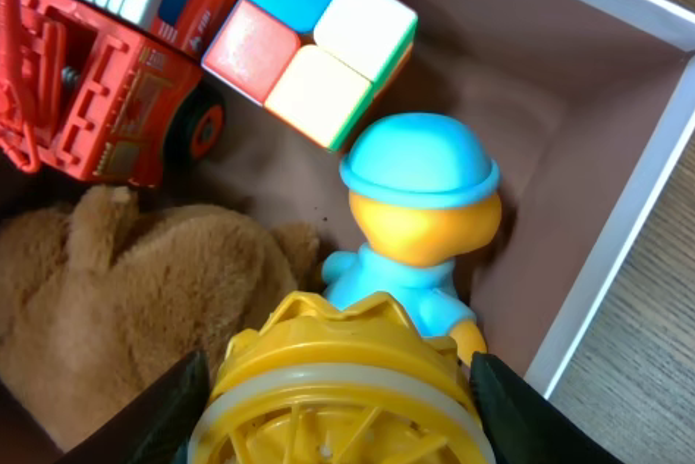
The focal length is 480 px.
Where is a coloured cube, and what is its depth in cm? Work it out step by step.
Position in the image: (254, 46)
Opposite edges: (230, 84), (272, 18)
Size in the image = √((272 − 230)² + (84 − 18)²) = 78 px
Actual size ≈ 2.4 cm
Depth = focal length × actual size ÷ size in the image = 480 × 2.4 ÷ 78 = 14.8 cm
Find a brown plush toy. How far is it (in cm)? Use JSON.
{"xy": [113, 288], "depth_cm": 13.5}
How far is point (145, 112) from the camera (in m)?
0.157
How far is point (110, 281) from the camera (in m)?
0.135
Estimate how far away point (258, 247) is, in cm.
15.4
